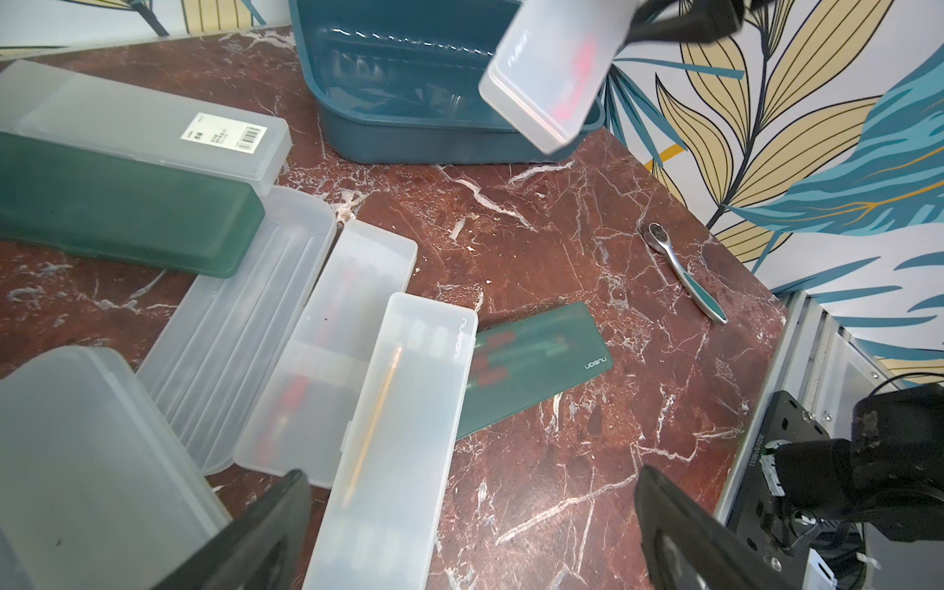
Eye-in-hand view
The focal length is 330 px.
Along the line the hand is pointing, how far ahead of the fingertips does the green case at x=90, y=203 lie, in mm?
Around 170 millimeters to go.
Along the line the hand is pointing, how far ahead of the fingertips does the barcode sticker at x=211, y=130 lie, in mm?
Around 246 millimeters to go.
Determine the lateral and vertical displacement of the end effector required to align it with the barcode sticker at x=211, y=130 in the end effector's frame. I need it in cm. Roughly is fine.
Move the gripper 22 centimeters to the left and 8 centimeters up.
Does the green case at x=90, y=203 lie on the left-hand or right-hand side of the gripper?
Should be left.
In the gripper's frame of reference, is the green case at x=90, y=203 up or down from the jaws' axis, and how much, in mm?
The gripper's vertical error to the green case at x=90, y=203, expressed in its own frame, is 36 millimeters up.
